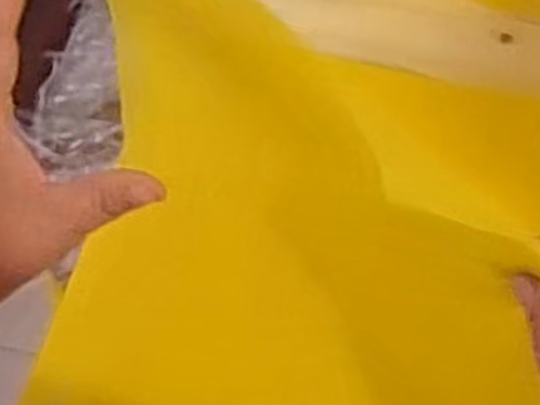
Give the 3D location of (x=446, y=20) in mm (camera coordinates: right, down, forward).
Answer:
(117, -120, 559)

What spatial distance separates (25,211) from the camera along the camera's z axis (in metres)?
0.37

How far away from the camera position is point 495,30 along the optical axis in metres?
0.55

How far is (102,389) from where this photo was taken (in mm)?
493

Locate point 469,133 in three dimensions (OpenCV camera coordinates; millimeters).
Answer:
(118, -42, 497)

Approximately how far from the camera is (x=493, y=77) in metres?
0.54

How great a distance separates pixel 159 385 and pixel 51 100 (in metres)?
0.66

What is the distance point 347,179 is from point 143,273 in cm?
12.9

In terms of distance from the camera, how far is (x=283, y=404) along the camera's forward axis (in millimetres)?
477

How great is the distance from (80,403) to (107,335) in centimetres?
4.0

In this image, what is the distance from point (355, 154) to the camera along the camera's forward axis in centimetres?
50.0

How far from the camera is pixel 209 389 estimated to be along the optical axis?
0.49 metres

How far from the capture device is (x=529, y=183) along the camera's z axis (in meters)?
0.49

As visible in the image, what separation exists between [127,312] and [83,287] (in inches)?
1.20

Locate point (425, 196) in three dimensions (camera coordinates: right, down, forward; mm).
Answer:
(91, -4, 491)

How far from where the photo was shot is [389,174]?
49.6cm

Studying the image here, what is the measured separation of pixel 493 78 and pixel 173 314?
249 mm
